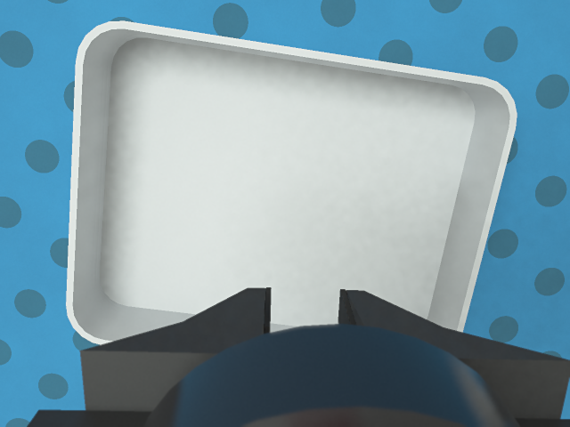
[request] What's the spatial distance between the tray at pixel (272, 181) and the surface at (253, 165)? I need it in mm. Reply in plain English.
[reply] I'd say 16 mm.
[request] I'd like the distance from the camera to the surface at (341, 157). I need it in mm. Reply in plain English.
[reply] Roughly 310 mm.
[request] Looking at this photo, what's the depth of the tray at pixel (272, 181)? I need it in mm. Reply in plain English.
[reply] Looks like 312 mm.
